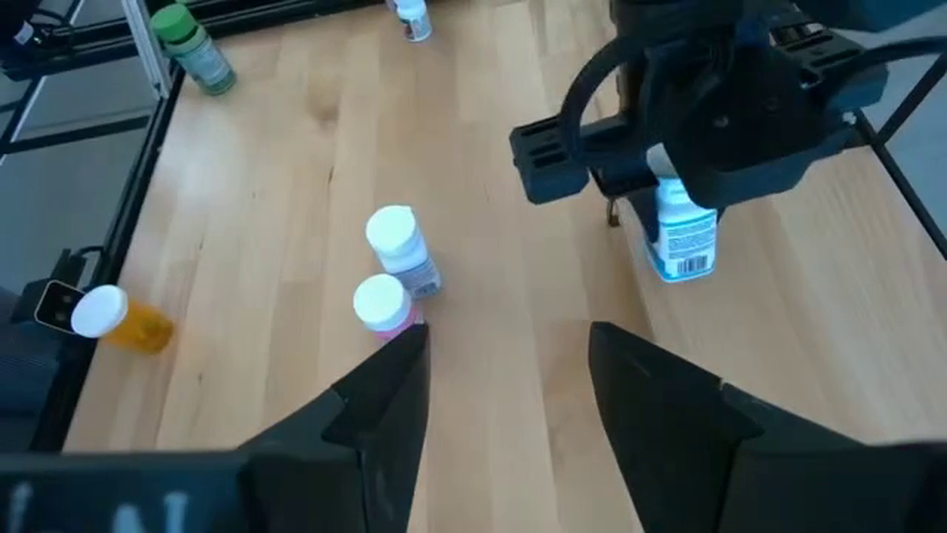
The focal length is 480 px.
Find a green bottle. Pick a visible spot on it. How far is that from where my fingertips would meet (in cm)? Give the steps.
Where the fingertips would meet: at (518, 348), depth ≈ 10.9 cm
Green bottle: at (182, 34), depth ≈ 55.1 cm
Ahead = object depth − fingertip depth = 55.1 − 10.9 = 44.2 cm
Right of the fingertips ≈ -34.5 cm
Down from the fingertips ≈ -28.6 cm
Straight-line distance = √(ahead² + right² + down²) = √(44.2² + (-34.5)² + (-28.6)²) = 62.9 cm
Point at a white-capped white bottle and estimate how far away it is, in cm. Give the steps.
Location: (392, 231)
Edges: (381, 262), (425, 243)
Size in the image = √((425 − 381)² + (262 − 243)²) = 48 px
Actual size ≈ 3.7 cm
Distance from the camera = focal length × actual size / size in the image = 480 × 3.7 / 48 = 37.0 cm
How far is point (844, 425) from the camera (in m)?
0.279
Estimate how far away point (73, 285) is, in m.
0.467
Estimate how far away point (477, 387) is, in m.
0.371
